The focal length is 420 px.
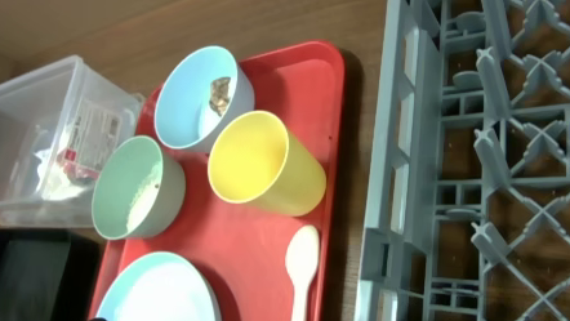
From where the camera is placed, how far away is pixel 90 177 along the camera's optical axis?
511mm

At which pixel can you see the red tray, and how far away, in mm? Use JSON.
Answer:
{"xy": [325, 85], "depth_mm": 417}

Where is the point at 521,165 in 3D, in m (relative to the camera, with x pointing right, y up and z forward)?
(0.161, -0.003, 0.273)

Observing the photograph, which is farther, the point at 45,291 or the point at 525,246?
the point at 45,291

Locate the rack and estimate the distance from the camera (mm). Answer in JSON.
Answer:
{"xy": [551, 150], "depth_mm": 265}

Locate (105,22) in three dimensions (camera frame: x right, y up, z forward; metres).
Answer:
(-0.300, 0.231, 0.739)

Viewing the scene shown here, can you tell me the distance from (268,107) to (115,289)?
26.1cm

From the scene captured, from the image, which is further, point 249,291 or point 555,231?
point 249,291

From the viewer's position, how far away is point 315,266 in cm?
34.4

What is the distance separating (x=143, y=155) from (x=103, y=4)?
0.331 meters

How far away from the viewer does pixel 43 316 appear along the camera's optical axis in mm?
552

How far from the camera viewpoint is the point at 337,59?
1.318 feet

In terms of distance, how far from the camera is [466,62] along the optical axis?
334 mm

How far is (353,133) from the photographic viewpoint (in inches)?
14.91

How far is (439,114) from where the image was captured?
32.0 centimetres

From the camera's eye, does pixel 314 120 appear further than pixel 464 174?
Yes

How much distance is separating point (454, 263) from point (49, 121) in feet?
2.219

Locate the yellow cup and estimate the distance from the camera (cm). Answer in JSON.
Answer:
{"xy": [261, 161], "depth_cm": 36.6}

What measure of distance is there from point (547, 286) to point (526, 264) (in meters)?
0.018

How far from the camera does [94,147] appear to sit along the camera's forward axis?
0.515m
